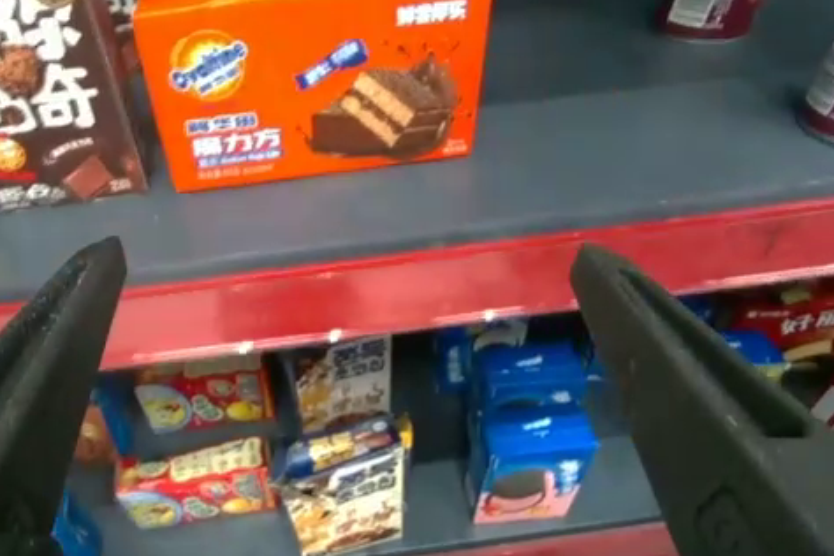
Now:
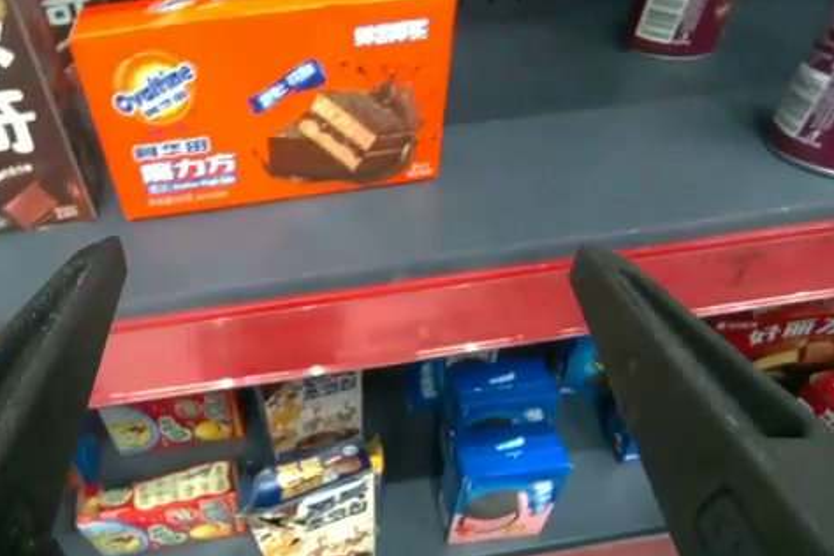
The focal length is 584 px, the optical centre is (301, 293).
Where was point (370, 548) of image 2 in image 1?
[397, 524]
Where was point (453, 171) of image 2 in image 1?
[487, 149]
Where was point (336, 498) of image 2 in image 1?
[367, 472]
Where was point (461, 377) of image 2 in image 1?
[489, 359]
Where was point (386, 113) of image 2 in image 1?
[424, 91]
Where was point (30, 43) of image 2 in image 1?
[96, 22]
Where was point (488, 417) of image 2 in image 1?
[515, 399]
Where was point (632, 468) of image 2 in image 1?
hidden
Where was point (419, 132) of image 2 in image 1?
[456, 109]
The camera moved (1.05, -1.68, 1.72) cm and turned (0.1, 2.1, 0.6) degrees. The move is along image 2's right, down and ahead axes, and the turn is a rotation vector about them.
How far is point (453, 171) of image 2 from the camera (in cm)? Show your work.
Match in image 1: (487, 149)
Lens distortion: small
Without the rotation = (487, 149) rotated by (-0.1, -2.1, -0.6) degrees = (462, 150)
Parallax in y = 150 − 171 = -21 px
Pixels from centre = 150 − 293 = -143 px
Depth = (focal length × move down − pixels from centre × move ahead) ÷ parallax = (584 × (-1.68) − (-143) × 1.72) ÷ (-21) = (-981.12 − (-245.96)) ÷ (-21) = -735.16 ÷ (-21) = 35.0 cm
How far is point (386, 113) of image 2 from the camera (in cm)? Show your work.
Match in image 1: (424, 91)
Lens distortion: small
Without the rotation = (424, 91) rotated by (-0.1, -2.1, -0.6) degrees = (400, 92)
Parallax in y = 92 − 113 = -21 px
Pixels from centre = 92 − 293 = -201 px
Depth = (focal length × move down − pixels from centre × move ahead) ÷ parallax = (584 × (-1.68) − (-201) × 1.72) ÷ (-21) = (-981.12 − (-345.72)) ÷ (-21) = -635.4 ÷ (-21) = 30.3 cm
